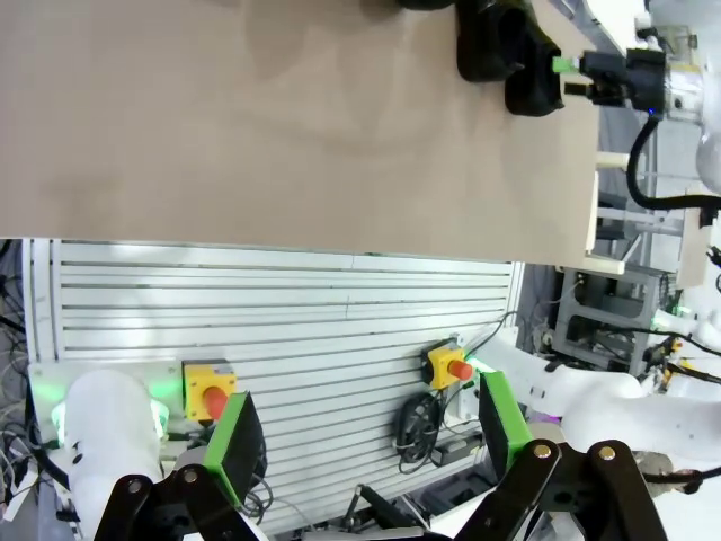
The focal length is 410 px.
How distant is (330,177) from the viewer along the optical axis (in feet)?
1.653

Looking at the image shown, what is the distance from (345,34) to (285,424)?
636 millimetres

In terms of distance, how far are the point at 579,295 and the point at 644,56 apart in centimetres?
239.0

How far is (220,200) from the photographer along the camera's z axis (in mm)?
431

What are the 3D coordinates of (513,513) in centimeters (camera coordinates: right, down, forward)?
(3.5, 5.6, 8.1)

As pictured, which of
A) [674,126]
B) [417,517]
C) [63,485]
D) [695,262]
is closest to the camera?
[63,485]

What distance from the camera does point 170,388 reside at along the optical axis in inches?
21.90

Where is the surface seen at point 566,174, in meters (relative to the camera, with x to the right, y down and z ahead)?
(0.449, -0.229, 0.819)

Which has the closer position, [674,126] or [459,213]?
[459,213]

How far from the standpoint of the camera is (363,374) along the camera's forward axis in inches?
30.65

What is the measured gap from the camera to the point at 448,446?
95.4cm

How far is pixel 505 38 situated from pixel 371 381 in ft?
2.190

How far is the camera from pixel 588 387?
27.83 inches

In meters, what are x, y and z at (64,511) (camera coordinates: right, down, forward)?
(-0.506, 0.395, 0.471)

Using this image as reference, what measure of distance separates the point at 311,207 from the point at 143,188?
20.3cm

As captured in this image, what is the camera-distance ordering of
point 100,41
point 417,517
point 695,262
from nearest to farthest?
point 100,41 → point 417,517 → point 695,262

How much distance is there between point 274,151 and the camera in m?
0.454

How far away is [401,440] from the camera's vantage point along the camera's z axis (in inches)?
32.69

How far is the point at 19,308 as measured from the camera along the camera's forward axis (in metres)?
0.901

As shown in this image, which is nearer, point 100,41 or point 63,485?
point 100,41

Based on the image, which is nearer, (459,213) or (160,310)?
(160,310)

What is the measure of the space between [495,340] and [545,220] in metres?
0.312

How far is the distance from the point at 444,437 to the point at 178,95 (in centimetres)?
91.6
